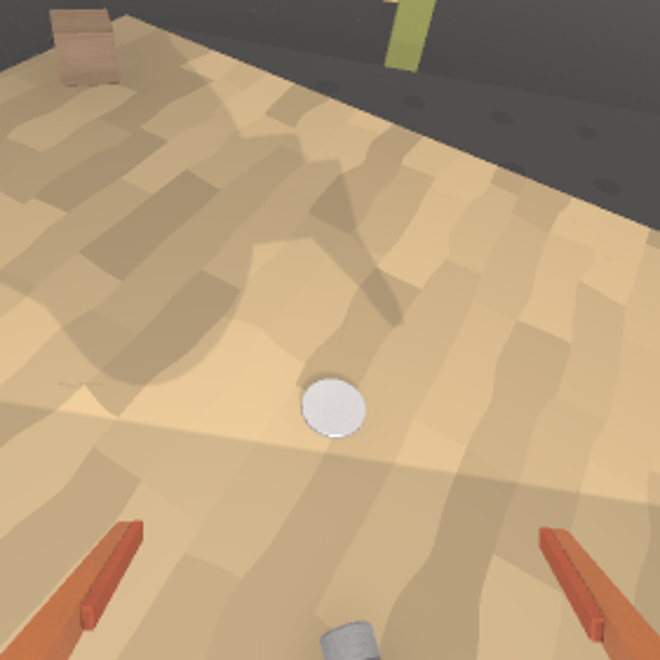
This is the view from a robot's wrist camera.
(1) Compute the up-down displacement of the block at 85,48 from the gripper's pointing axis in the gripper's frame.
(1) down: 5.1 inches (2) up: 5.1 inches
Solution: 2
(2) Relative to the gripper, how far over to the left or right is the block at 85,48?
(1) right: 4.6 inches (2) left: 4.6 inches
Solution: 2
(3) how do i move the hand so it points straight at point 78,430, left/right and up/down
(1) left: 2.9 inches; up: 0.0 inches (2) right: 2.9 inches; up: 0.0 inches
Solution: 1
